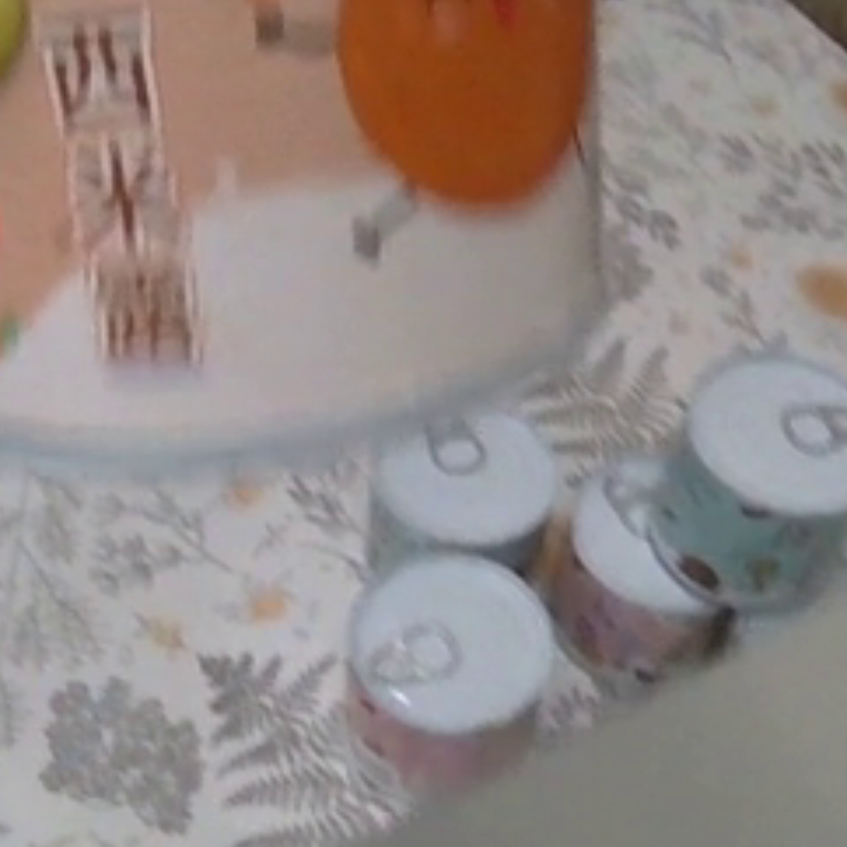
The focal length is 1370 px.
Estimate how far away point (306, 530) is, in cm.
59.2
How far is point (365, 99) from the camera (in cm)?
10.5
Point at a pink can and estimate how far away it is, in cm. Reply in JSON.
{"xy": [449, 659], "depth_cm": 49.0}
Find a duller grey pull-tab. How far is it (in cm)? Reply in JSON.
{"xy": [824, 432], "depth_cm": 49.4}
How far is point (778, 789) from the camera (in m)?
0.150
